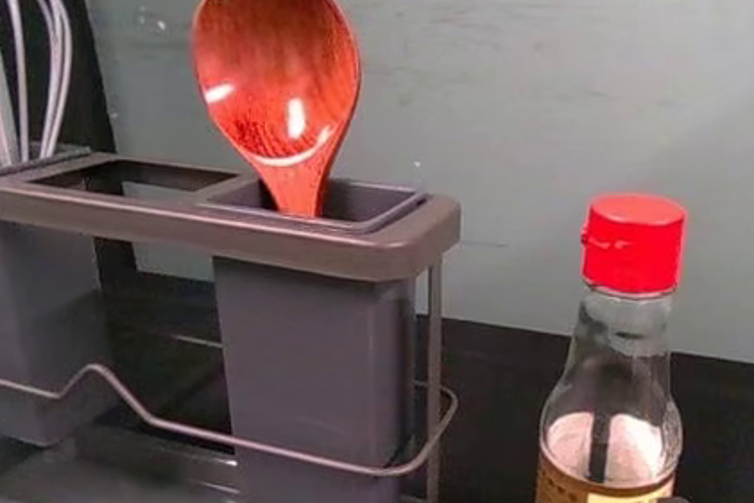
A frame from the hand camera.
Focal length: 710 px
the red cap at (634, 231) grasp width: 29 mm
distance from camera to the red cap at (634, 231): 197 mm
